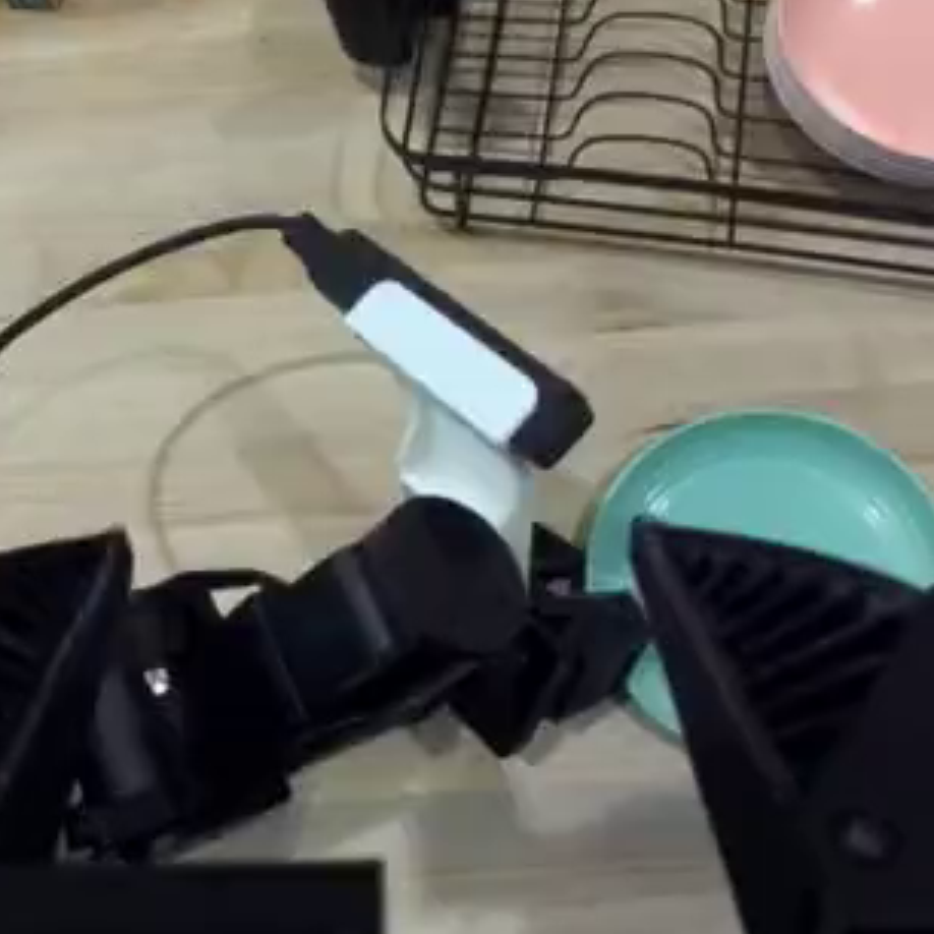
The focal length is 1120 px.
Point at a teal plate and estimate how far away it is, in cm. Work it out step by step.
Position in the image: (761, 474)
Edge pixels: (601, 502), (930, 495)
Apparent size = √((930 − 601)² + (502 − 495)²) = 329 px
True size ≈ 16.1 cm
Distance from the camera = focal length × true size ÷ apparent size = 1120 × 16.1 ÷ 329 = 54.8 cm
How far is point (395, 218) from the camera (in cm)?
65.7
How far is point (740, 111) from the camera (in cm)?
65.6
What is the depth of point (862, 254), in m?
0.62
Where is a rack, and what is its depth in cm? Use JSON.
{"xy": [584, 120], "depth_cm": 66.6}
